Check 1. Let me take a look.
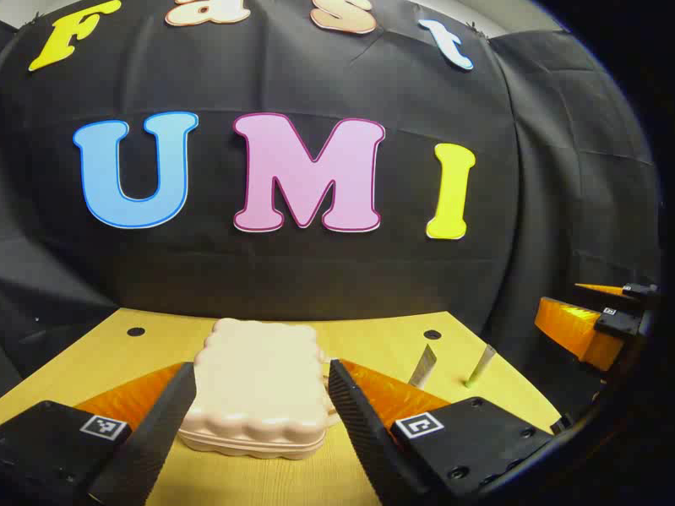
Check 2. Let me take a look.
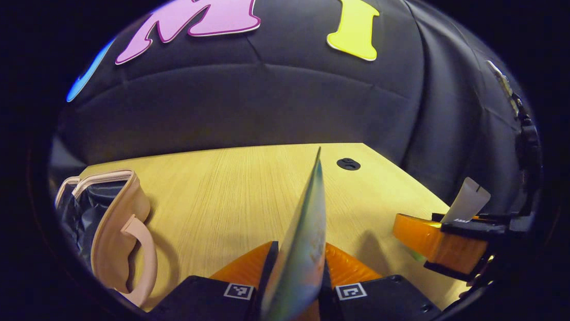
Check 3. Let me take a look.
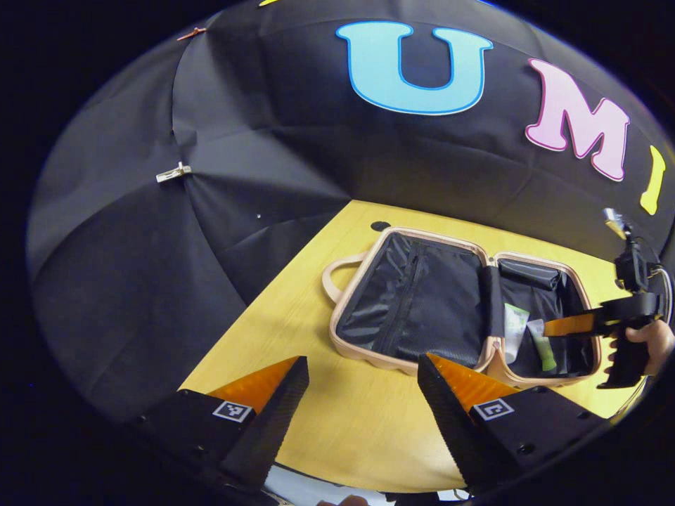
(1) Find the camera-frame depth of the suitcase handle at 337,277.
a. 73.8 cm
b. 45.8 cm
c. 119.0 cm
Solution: b
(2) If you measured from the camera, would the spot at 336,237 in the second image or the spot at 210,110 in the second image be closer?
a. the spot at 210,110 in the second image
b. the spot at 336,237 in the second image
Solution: b
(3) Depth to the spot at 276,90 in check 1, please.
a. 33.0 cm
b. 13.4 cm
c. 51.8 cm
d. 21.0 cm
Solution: c
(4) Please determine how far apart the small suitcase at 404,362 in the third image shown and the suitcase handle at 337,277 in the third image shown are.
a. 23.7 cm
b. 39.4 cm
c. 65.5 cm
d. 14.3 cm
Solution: a
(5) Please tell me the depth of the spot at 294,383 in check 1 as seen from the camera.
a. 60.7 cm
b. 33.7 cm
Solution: b
